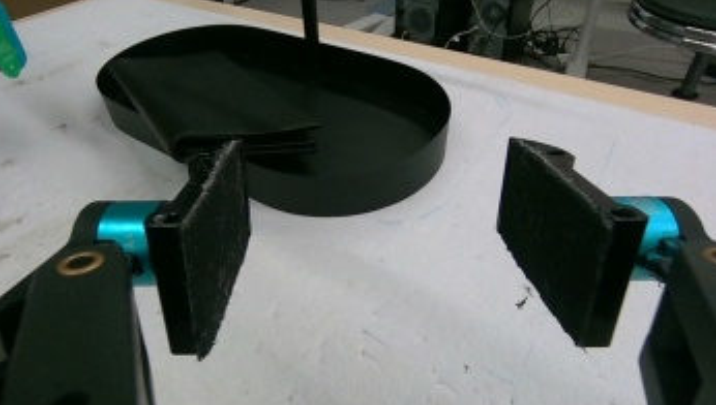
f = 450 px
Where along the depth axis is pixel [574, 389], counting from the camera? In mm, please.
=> 182 millimeters
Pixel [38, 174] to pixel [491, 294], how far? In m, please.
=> 0.303 meters
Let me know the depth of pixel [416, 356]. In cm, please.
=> 19.4 centimeters
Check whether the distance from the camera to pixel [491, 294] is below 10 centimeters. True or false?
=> false
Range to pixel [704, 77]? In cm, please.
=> 170.1 centimeters
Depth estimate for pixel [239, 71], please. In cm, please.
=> 36.5 centimeters
